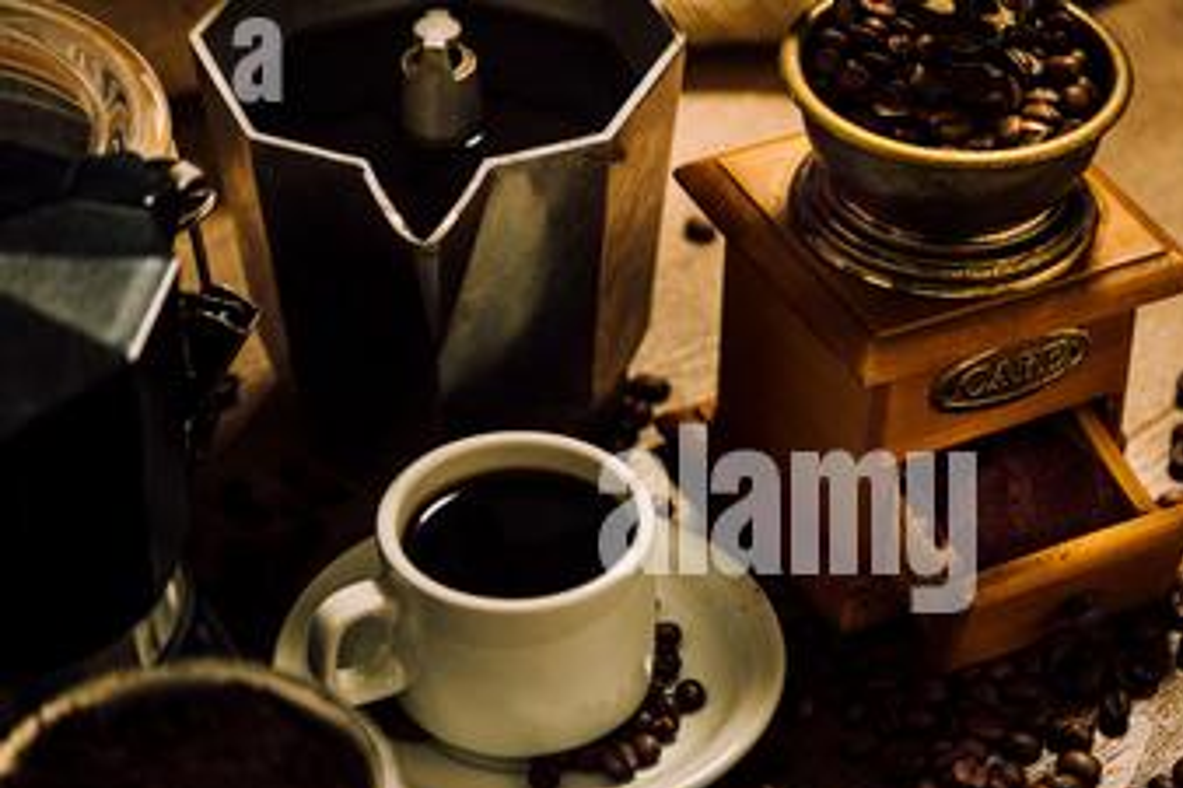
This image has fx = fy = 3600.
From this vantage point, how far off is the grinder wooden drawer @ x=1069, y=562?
about 86.4 centimetres
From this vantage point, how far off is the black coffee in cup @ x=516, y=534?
about 81.3 centimetres
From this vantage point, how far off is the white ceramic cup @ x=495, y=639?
about 79.1 centimetres
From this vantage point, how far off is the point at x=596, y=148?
about 82.8 centimetres
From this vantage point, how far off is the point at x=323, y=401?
about 88.3 centimetres
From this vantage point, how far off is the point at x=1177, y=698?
about 87.6 centimetres
